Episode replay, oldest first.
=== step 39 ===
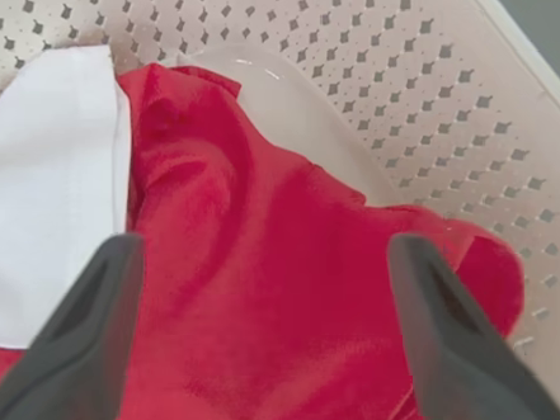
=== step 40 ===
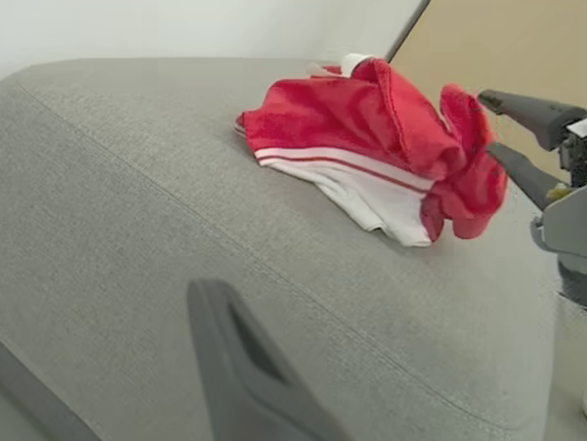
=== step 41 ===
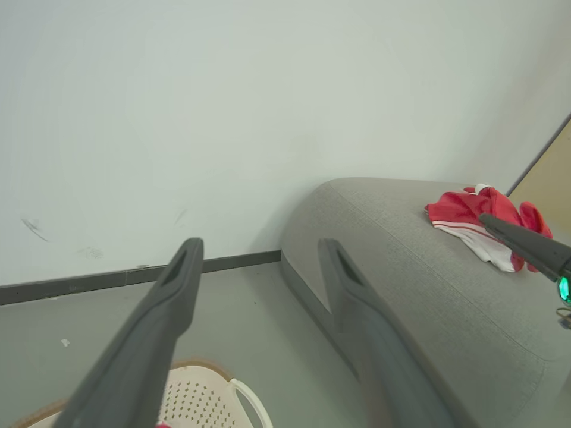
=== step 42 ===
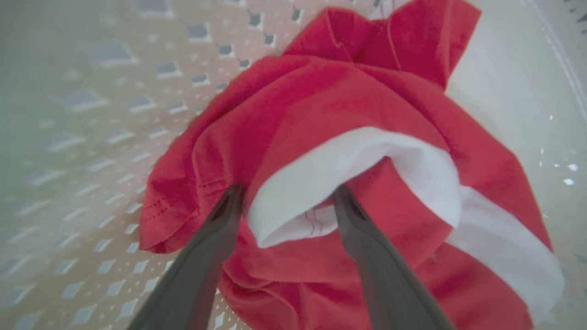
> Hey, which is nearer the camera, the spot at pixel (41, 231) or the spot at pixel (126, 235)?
Looks like the spot at pixel (41, 231).
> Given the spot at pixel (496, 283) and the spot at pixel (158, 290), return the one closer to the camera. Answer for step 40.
The spot at pixel (158, 290) is closest.
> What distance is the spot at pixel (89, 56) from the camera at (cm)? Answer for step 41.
Somewhere near 35.7 cm.
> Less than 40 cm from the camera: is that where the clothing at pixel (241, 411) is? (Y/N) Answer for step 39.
Y
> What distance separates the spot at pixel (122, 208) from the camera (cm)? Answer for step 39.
About 22.3 cm from the camera.
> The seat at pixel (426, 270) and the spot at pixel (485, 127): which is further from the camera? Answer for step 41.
I'd go with the spot at pixel (485, 127).
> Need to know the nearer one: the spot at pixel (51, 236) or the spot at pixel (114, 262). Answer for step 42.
The spot at pixel (51, 236).
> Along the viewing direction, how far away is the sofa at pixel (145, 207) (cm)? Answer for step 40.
Around 50.8 cm.
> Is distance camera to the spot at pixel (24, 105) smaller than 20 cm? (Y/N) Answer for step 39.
N
